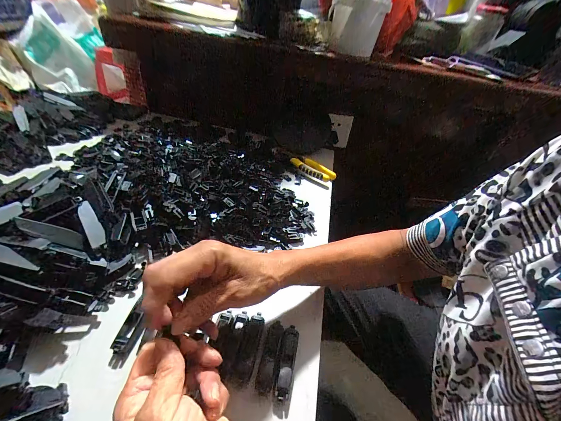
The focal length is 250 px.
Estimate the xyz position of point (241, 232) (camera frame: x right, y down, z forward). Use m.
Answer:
(-0.058, 0.033, 0.373)

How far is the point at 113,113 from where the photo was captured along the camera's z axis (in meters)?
0.654

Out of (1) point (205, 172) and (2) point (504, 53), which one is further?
(2) point (504, 53)

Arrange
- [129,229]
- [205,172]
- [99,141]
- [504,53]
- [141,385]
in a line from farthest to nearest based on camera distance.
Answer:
[504,53]
[99,141]
[205,172]
[129,229]
[141,385]

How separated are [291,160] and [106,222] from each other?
14.66 inches

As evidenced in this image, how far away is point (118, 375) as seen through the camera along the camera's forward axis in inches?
9.76

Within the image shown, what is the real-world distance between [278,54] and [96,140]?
449 millimetres

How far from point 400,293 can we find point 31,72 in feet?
8.013

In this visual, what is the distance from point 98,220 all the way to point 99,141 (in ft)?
1.099

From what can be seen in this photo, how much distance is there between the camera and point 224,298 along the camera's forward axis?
0.682 ft

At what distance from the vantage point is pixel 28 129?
1.695ft

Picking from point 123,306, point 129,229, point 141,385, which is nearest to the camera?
point 141,385

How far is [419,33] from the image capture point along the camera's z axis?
1.991ft

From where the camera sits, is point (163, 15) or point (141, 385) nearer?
point (141, 385)

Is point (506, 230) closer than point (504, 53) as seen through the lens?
Yes

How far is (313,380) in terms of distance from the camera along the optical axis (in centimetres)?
26.6

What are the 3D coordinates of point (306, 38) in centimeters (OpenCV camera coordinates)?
(5.0, -33.8, 49.0)

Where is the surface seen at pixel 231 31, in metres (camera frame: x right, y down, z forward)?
(-0.108, -0.394, 0.549)

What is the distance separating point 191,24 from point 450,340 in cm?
72.0

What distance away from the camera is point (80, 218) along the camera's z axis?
30.5 cm

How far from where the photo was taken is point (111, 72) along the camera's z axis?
2.018 meters

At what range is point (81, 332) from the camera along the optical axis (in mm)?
273

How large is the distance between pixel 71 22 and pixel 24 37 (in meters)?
0.308
